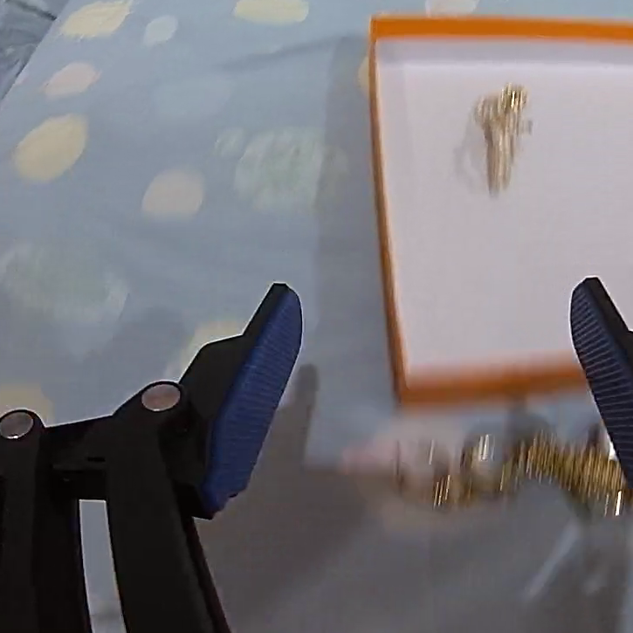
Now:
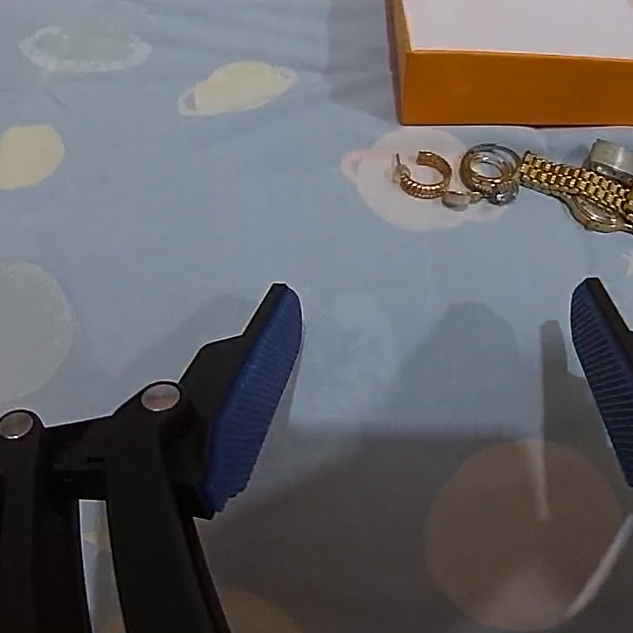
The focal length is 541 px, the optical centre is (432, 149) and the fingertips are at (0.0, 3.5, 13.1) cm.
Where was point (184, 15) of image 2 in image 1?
[157, 244]
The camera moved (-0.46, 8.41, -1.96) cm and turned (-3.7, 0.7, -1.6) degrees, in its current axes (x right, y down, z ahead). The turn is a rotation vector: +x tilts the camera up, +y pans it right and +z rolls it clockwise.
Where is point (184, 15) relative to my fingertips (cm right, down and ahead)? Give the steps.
Same point in image 1: (157, 244)
Lens distortion: too large to triangulate
Depth ~ 22.4 cm
Right of the camera ~ -11.3 cm
Down from the camera ~ -6.1 cm
From the fingertips = (right, down, depth) - fingertips = (-11.3, -6.1, 22.4) - (0.0, 3.5, 13.1) = (-11.3, -9.6, 9.3) cm
Between the fingers? no
